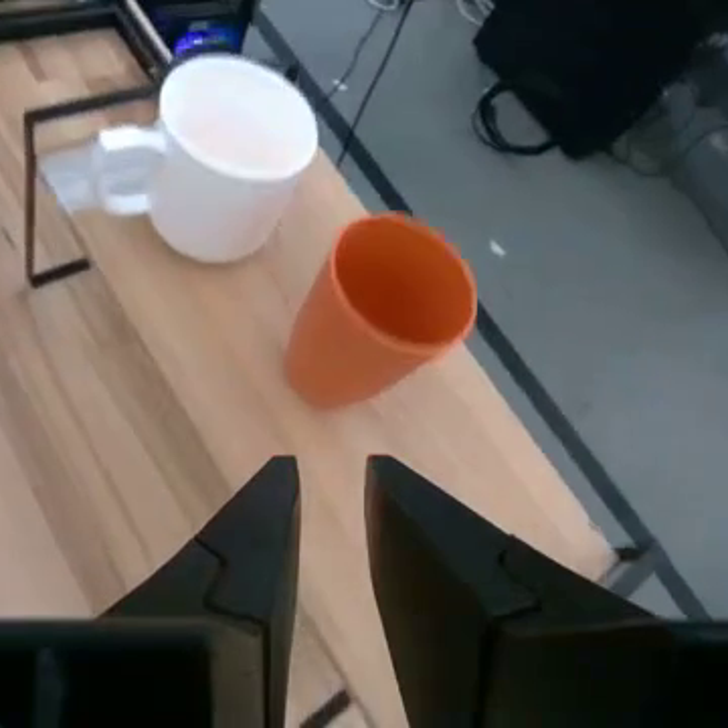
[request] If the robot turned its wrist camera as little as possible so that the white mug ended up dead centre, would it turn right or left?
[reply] left
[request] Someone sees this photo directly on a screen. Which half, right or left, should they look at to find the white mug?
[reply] left
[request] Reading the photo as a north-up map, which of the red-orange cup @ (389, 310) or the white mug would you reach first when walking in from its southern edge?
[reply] the red-orange cup
